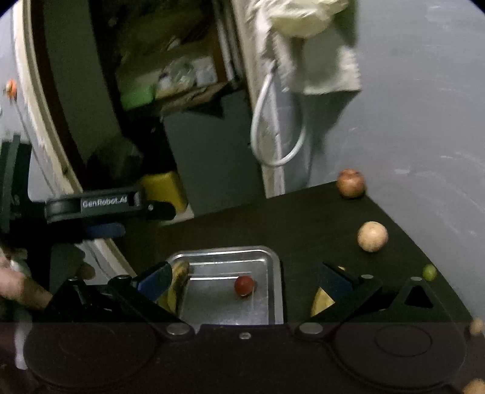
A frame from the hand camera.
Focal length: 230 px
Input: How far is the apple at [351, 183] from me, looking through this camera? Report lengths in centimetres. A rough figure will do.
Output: 43 centimetres
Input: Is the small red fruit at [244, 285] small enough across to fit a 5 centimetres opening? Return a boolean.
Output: true
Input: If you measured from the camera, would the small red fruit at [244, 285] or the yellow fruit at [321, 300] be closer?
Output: the yellow fruit
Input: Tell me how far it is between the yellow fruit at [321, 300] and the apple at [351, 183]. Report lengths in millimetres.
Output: 270 millimetres
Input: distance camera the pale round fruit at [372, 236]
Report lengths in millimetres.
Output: 323 millimetres
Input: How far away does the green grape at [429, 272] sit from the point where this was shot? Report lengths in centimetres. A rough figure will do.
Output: 26 centimetres
